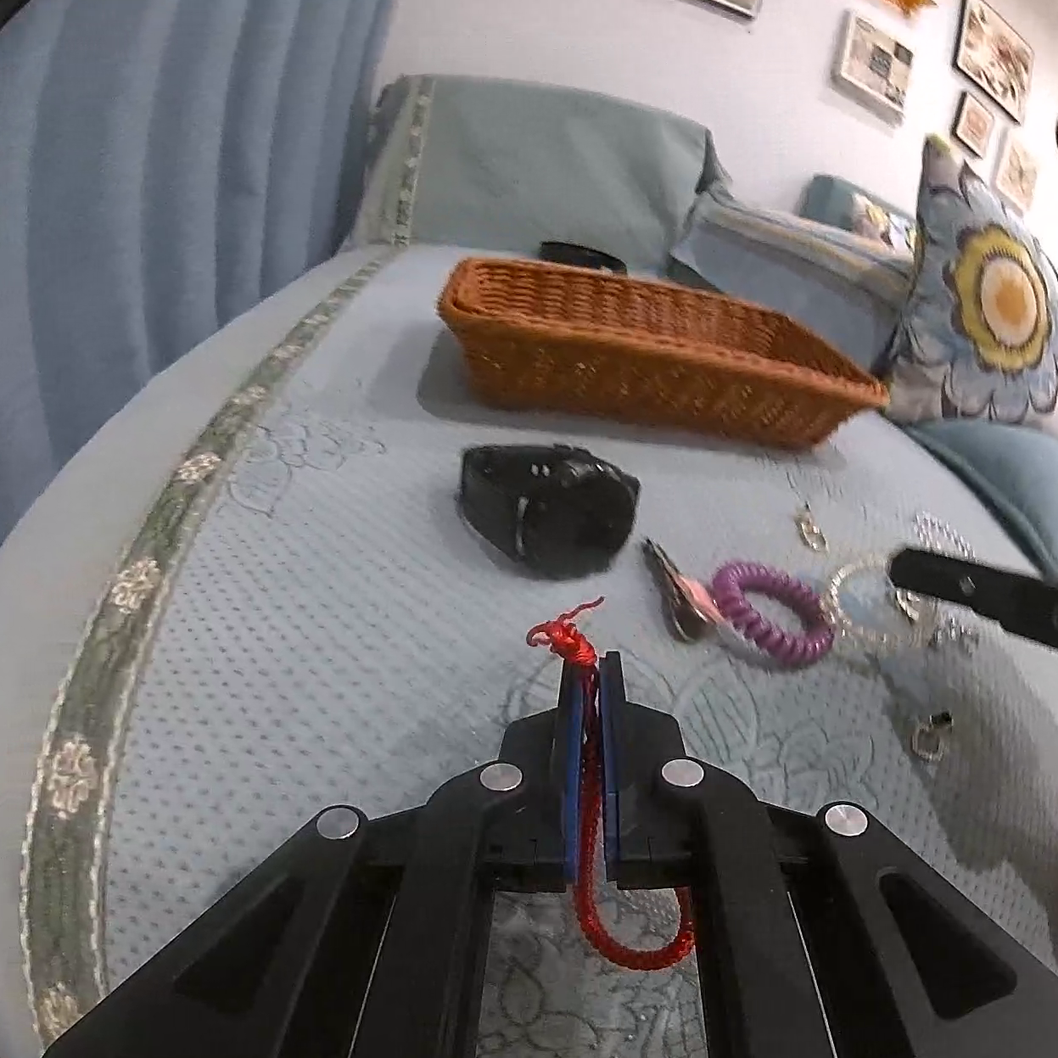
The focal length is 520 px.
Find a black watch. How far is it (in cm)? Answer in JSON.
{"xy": [553, 508], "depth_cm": 17.8}
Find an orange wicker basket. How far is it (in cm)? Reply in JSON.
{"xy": [549, 336], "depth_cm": 24.0}
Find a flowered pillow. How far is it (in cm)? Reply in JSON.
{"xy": [997, 340], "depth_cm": 44.0}
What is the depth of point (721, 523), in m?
0.246
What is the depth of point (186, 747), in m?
0.108
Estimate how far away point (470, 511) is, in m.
0.202
